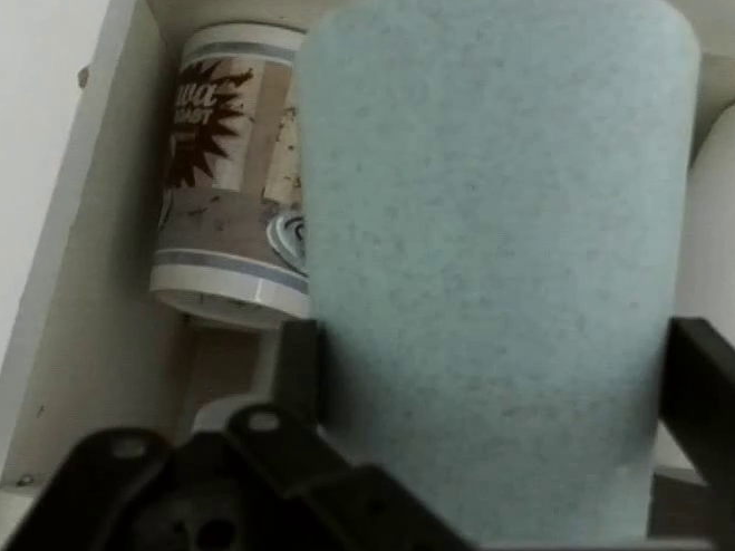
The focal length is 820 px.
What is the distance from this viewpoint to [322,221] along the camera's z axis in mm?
160

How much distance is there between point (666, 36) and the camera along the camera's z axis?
0.486 feet

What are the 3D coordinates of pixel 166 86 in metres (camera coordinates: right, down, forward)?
(-0.092, -0.086, 0.369)

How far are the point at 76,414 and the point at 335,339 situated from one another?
209mm

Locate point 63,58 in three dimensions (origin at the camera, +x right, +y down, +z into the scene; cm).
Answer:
(-9.3, -6.6, 24.5)

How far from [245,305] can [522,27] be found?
0.758ft

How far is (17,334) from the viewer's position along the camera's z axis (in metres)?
0.23

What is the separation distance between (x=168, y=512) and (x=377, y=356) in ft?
0.17

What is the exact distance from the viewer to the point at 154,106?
0.36m

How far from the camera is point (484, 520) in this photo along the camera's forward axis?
14.8 cm

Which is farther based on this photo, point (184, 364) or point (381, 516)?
point (184, 364)

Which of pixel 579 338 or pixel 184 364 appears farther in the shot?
pixel 184 364

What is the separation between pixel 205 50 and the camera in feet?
1.10

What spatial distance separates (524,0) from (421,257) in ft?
0.15

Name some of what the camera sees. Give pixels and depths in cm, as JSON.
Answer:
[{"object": "pale teal cup", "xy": [499, 192], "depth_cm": 14.1}]

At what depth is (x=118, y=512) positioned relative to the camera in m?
0.10

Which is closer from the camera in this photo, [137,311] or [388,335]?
[388,335]

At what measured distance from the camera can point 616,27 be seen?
142 mm
